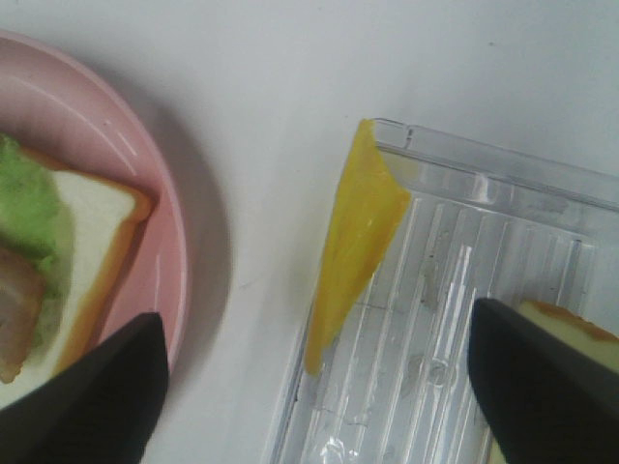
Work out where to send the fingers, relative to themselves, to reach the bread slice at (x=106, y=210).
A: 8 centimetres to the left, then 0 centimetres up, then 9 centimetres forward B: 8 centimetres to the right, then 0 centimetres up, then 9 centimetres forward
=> A
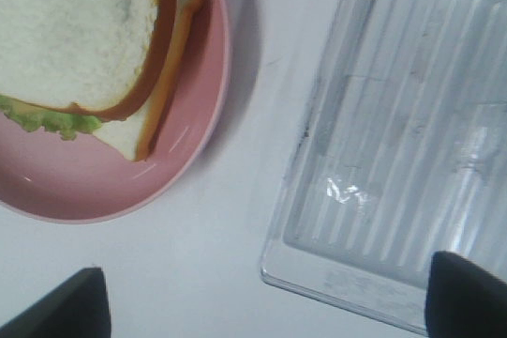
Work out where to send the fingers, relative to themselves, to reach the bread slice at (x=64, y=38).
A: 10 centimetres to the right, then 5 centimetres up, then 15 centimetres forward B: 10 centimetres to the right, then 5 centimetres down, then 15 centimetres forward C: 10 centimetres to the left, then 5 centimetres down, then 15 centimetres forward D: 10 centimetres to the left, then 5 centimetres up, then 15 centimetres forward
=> D
